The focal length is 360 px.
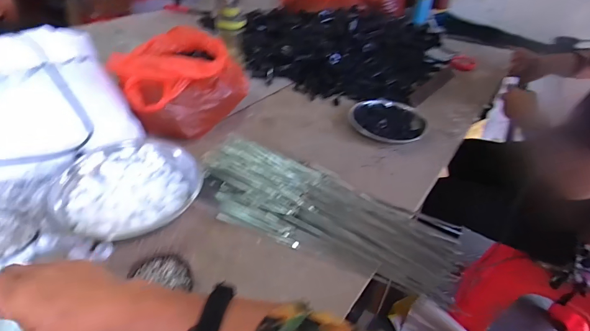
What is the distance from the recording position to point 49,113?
58.0 centimetres

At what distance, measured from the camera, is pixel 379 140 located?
31.68 inches

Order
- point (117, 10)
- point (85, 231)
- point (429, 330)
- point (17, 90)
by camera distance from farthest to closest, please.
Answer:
point (117, 10) > point (429, 330) > point (17, 90) > point (85, 231)

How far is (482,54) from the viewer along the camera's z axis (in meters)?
1.15

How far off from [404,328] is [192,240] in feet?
3.45

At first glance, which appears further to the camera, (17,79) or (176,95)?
(176,95)

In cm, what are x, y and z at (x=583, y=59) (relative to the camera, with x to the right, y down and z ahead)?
(79.4, -29.3, 98.4)

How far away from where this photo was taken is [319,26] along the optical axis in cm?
118.0

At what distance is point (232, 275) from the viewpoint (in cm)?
50.5

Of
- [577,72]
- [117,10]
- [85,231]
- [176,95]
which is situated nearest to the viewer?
[85,231]

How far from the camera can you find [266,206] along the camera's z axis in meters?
0.61

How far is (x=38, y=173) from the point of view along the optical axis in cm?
57.7

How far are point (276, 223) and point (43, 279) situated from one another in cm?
33.5

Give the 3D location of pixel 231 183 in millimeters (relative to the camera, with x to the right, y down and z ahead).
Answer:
(-114, 32, 639)

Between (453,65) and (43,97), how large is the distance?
1122mm

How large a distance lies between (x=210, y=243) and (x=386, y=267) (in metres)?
0.27

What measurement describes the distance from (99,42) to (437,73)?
3.556ft

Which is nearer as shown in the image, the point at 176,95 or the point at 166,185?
the point at 166,185

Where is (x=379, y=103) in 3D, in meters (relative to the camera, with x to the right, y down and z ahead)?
(0.214, -0.157, 0.910)

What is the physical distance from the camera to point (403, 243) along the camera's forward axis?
575 mm

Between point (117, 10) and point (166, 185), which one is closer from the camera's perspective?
point (166, 185)

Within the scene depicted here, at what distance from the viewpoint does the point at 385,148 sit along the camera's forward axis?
0.78m

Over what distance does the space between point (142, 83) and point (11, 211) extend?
312 mm
